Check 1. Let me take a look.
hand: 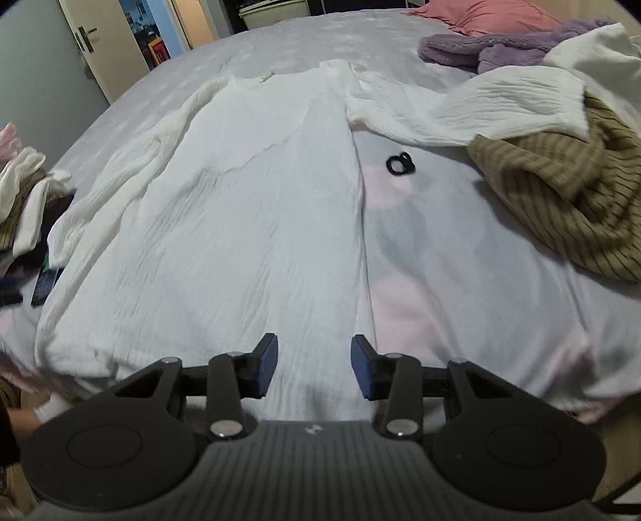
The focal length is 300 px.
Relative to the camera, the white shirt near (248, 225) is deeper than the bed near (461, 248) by 5.7 cm.
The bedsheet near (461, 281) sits 22.1 cm from the camera.
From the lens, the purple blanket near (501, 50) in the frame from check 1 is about 34.7 cm away.
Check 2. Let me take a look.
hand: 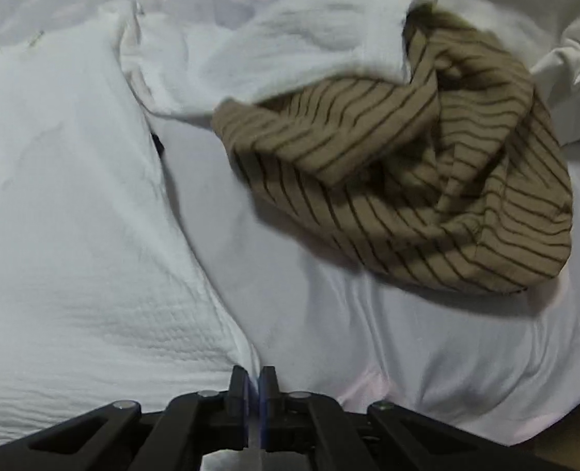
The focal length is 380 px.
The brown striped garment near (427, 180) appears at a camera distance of 22.5 cm.
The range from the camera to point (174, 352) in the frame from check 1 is 22.8 cm.
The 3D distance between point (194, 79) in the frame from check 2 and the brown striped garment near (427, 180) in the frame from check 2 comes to 23.2 cm.
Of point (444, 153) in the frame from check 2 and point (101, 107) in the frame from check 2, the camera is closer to point (444, 153) in the frame from check 2.
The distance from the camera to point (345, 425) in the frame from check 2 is 7.9 cm.
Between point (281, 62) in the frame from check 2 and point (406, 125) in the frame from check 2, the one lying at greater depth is point (281, 62) in the frame from check 2.
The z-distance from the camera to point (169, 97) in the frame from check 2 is 34.4 cm.
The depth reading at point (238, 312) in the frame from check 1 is 23.7 cm.
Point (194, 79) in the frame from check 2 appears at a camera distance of 33.6 cm.
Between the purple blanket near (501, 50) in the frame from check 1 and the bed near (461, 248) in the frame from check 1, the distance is 44.1 cm.
